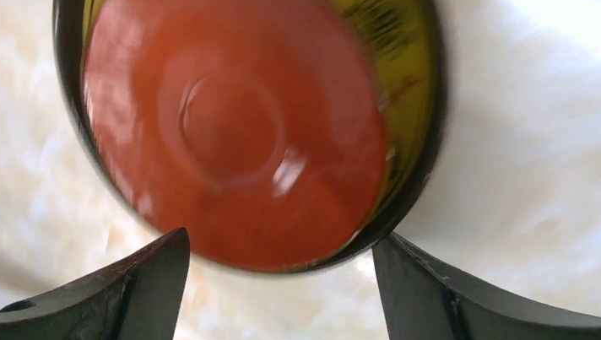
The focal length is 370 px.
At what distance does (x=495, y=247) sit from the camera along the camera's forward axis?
0.451 ft

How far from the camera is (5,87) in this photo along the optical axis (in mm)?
190

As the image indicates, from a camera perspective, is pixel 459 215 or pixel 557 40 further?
pixel 459 215

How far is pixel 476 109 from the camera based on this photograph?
12.2 centimetres

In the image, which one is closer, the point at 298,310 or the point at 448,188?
the point at 448,188

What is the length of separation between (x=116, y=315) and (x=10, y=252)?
9.46 inches

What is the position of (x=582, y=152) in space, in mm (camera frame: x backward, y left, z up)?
(-117, -89, 6)

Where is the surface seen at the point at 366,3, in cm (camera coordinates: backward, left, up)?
(-10.3, -1.8, 4.6)

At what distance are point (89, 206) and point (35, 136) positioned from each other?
0.156ft

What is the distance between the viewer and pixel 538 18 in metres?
0.108

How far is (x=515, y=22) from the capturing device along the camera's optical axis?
0.110 m

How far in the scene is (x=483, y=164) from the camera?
0.128m

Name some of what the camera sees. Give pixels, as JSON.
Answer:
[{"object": "orange plate", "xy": [232, 122]}]

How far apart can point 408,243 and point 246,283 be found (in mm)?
98

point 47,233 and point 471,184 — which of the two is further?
point 47,233

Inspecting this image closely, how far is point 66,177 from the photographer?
202mm

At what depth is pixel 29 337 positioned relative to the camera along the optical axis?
0.175ft

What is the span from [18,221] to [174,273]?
0.182 meters
